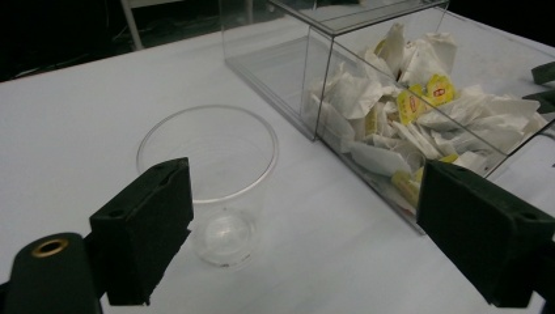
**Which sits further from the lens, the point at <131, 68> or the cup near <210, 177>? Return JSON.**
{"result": "point at <131, 68>"}

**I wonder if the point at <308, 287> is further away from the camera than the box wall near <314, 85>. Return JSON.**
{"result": false}

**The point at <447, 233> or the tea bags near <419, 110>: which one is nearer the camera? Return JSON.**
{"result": "point at <447, 233>"}

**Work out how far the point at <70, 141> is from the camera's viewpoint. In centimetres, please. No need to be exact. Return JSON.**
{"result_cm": 27}

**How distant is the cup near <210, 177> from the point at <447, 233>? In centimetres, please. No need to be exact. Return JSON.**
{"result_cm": 15}

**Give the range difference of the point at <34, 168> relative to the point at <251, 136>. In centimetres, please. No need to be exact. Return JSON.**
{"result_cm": 8}

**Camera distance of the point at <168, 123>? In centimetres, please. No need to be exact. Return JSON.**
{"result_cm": 16}

